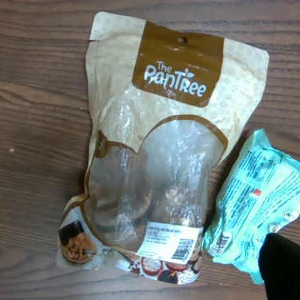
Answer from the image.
<question>Is the pouch near (165, 150) sitting left or right of the fingertips? Format: JSON</question>
<answer>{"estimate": "right"}</answer>
<question>Estimate the distance between the fingertips and the teal packet near (265, 204). In mm, please. Format: JSON</question>
<answer>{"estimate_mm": 182}</answer>
<question>how far do the fingers have to go forward to get to the pouch near (165, 150)
In mm, please. Format: JSON</question>
<answer>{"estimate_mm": 133}</answer>
